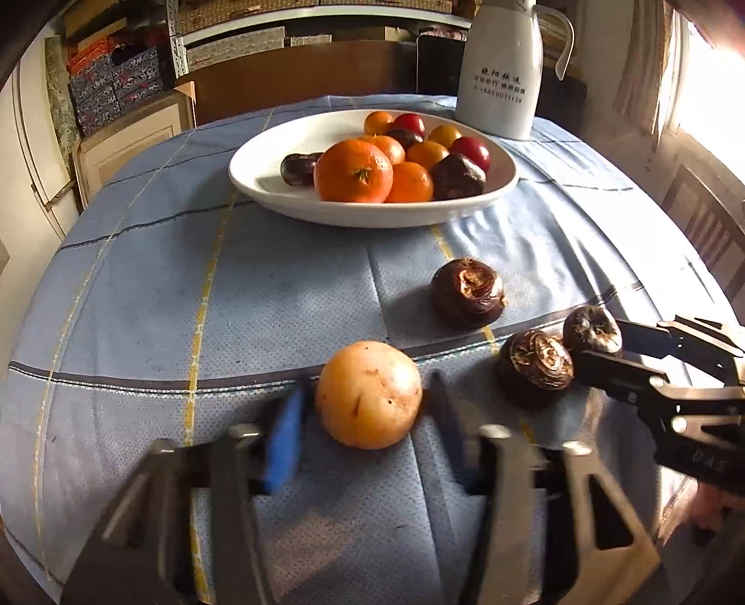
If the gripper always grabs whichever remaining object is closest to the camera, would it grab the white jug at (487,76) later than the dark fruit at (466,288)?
yes
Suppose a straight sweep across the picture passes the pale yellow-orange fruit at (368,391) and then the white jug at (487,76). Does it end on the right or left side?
right
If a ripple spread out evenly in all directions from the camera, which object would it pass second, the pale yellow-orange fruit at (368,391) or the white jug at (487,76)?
the white jug
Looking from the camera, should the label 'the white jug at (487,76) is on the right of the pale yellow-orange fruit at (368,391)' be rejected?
no
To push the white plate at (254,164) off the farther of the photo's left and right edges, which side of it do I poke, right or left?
left
